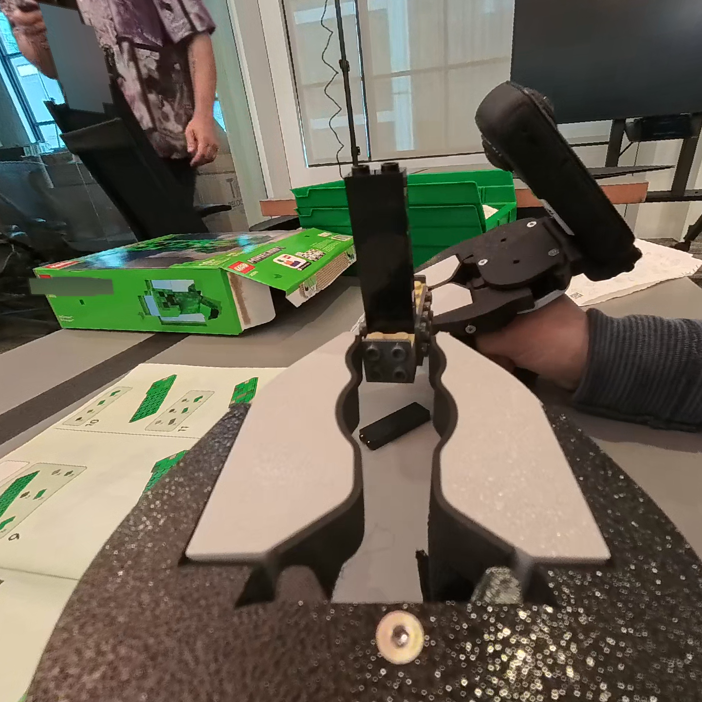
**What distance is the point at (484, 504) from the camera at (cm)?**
Close to 6.8 cm.

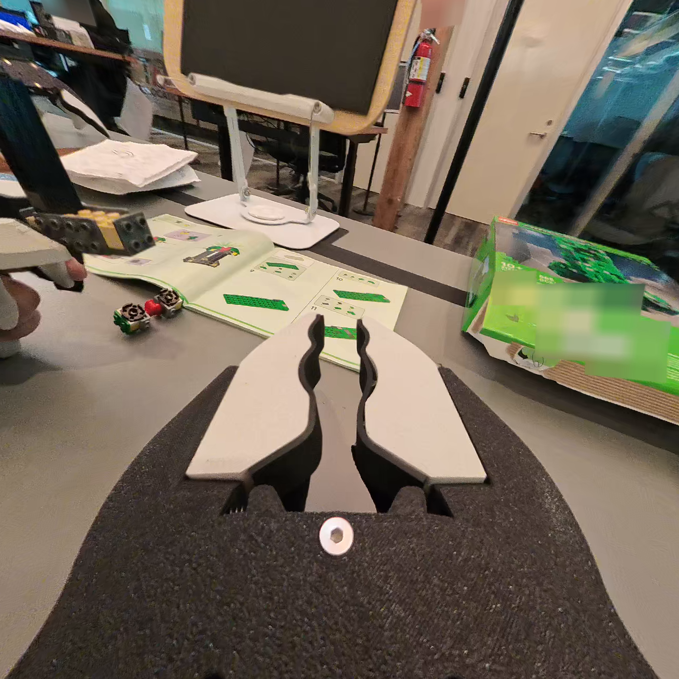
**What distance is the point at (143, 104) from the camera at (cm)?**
Close to 256.2 cm.

